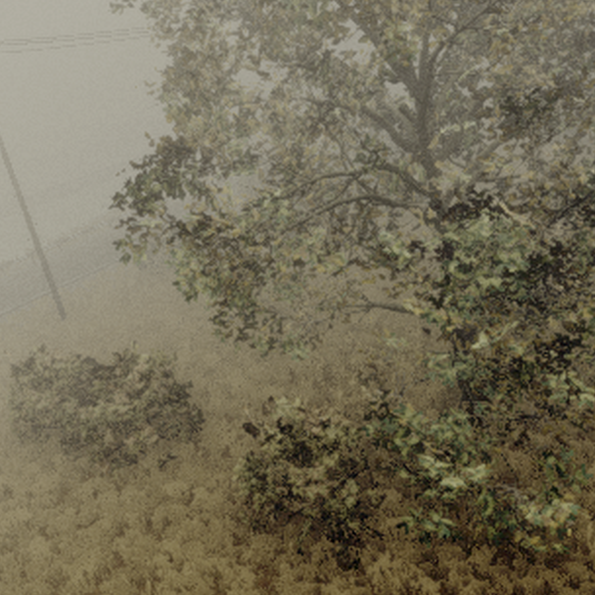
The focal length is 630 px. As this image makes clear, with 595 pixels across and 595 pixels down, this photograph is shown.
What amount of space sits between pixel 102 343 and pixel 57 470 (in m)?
8.00

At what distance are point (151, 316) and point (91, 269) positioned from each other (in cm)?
1042

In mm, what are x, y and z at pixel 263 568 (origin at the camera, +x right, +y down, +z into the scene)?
(-763, 5098, 12271)

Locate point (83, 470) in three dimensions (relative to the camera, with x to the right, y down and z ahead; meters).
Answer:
(-5.80, 4.60, 16.37)

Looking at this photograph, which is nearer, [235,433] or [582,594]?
[582,594]

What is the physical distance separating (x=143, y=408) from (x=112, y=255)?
22.4 m

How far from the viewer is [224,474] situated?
46.8 feet

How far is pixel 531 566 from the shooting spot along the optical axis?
1107 centimetres

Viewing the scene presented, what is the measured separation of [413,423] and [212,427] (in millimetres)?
7470

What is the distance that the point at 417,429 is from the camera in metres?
10.3

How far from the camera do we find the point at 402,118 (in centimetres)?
1317

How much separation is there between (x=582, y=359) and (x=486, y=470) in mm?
2265

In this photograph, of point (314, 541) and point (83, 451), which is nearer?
point (314, 541)

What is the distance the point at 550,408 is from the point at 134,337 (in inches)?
644

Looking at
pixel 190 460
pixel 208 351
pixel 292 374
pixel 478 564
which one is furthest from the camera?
pixel 208 351

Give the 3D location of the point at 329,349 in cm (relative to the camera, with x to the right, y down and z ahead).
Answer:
(79, 149, 1913)

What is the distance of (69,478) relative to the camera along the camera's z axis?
52.2 ft

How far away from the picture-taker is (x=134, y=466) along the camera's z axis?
51.3 feet

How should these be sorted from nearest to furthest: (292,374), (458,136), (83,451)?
(458,136) < (83,451) < (292,374)

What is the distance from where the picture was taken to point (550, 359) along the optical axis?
9.47 metres

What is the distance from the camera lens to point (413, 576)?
11.3m

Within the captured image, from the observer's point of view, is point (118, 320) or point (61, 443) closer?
point (61, 443)
